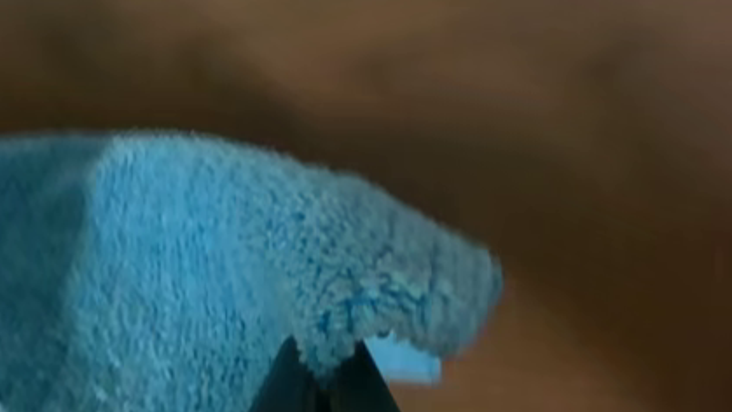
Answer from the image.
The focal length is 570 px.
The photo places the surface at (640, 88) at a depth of 324 millimeters.
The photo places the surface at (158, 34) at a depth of 326 millimeters.
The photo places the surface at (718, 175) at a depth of 308 millimeters.
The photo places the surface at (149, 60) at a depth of 319 millimeters.
